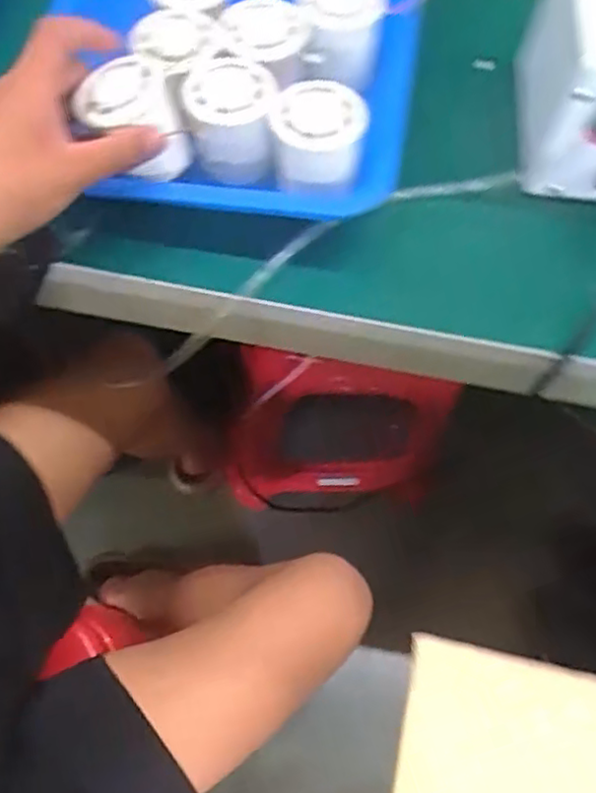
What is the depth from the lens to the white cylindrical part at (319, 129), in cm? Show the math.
Edges: (319, 80), (319, 189)
Actual size parallel to the image plane ≈ 7.1 cm
Size in the image = 189 - 80 = 109 px
Focal length ≈ 660 px
Distance from the camera = focal length · actual size / size in the image = 660 · 7.1 / 109 = 43.0 cm
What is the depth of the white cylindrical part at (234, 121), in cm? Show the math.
Edges: (228, 56), (228, 185)
Actual size parallel to the image plane ≈ 8.8 cm
Size in the image = 185 - 56 = 129 px
Distance from the camera = focal length · actual size / size in the image = 660 · 8.8 / 129 = 45.0 cm
